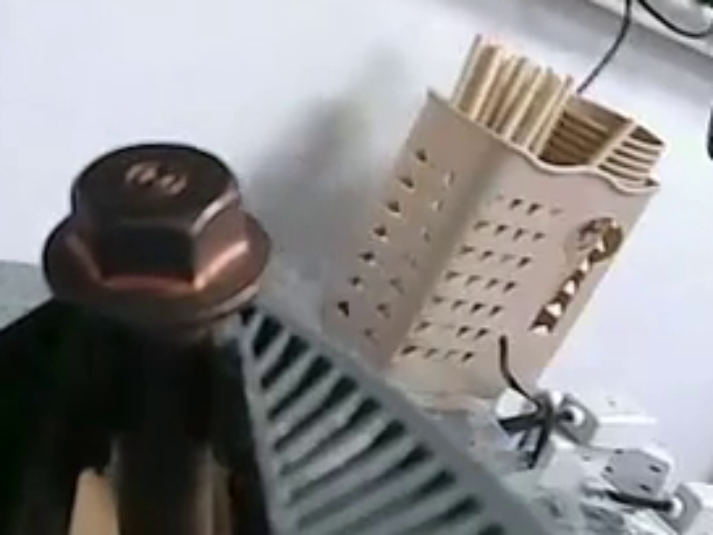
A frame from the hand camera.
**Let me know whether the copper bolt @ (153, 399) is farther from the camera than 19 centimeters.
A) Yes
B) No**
B)

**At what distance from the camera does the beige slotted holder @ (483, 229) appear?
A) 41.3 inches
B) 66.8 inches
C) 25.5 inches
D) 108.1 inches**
C)

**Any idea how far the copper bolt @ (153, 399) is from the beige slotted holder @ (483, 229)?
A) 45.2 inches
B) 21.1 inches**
B)

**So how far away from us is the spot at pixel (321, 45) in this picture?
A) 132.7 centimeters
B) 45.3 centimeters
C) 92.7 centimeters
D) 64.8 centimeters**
D)

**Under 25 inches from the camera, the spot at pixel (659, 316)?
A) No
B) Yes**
A)

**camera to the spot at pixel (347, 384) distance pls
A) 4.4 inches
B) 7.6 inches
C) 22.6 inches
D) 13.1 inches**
A)

